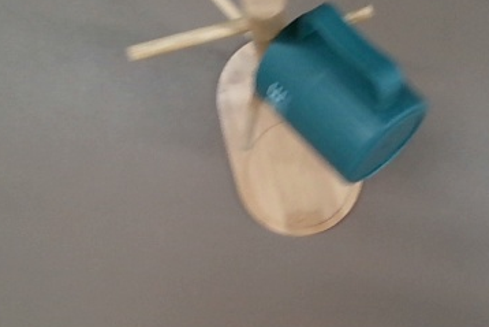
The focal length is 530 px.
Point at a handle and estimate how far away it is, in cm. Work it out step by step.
Location: (321, 22)
Endpoints: (308, 14), (399, 88)
Size in the image = √((399 − 308)² + (88 − 14)²) = 117 px
Actual size ≈ 7.1 cm
Distance from the camera = focal length × actual size ÷ size in the image = 530 × 7.1 ÷ 117 = 32.2 cm
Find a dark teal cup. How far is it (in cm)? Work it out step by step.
Location: (343, 95)
Endpoints: (300, 133), (378, 51)
Size in the image = √((378 − 300)² + (133 − 51)²) = 113 px
Actual size ≈ 7.0 cm
Distance from the camera = focal length × actual size ÷ size in the image = 530 × 7.0 ÷ 113 = 32.8 cm
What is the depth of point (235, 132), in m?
0.58
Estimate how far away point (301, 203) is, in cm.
58.8
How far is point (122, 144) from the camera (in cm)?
58.8
